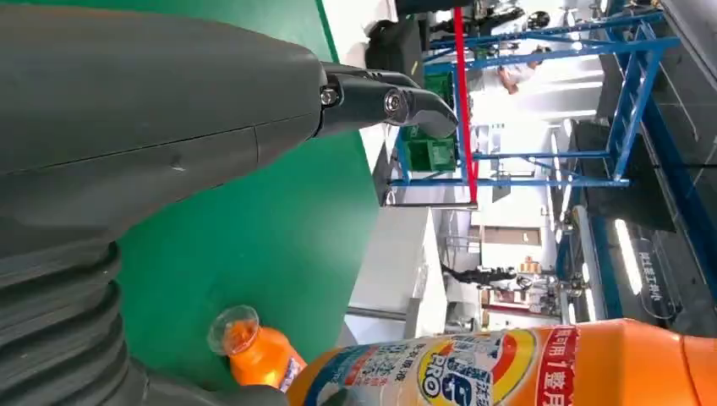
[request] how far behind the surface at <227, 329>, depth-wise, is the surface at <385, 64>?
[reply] 0.46 m.
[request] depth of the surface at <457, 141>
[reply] 2.74 m.
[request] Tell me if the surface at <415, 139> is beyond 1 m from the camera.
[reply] Yes.
